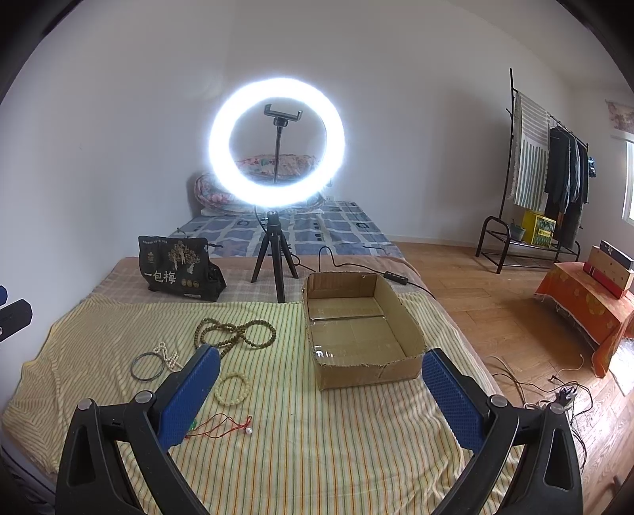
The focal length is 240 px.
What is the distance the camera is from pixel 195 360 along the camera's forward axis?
0.281 ft

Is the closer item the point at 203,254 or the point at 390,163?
the point at 203,254

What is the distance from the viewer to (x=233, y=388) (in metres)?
0.32

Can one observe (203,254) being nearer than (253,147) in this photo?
Yes

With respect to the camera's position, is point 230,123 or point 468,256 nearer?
point 230,123

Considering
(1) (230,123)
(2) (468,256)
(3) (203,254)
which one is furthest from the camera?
(2) (468,256)

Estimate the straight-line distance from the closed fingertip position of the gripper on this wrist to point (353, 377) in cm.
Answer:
21.3

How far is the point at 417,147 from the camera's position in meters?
1.59

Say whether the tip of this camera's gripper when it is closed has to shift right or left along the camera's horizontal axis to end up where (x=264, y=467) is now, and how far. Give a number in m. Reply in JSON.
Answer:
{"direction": "left", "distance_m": 0.067}

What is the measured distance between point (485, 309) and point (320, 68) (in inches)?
75.47

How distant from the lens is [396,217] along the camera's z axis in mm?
1858

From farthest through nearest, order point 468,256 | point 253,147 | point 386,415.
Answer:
point 468,256 > point 253,147 > point 386,415

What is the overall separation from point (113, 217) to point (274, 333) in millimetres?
700

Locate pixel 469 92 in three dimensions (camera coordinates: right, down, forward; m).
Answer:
(1.262, -1.541, 1.310)

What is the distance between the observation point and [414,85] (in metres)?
1.34

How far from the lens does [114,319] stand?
0.41m

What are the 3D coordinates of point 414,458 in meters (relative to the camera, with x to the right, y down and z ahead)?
(0.119, 0.230, 0.223)

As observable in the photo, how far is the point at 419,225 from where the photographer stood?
1889 mm

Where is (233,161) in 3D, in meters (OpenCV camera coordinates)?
(-0.166, -0.220, 0.415)

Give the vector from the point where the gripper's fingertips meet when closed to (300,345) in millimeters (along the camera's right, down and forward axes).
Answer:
(-33, 87, 285)

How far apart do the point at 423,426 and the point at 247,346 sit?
0.31 metres

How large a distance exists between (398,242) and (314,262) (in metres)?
1.38

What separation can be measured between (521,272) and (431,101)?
5.138ft

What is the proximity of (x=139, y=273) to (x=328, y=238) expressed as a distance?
712 millimetres

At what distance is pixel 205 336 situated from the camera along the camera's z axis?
416 mm

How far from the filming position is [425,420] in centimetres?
27.4

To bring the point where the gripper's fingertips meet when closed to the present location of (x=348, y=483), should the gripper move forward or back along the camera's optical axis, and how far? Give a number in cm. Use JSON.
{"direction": "forward", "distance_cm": 7.4}
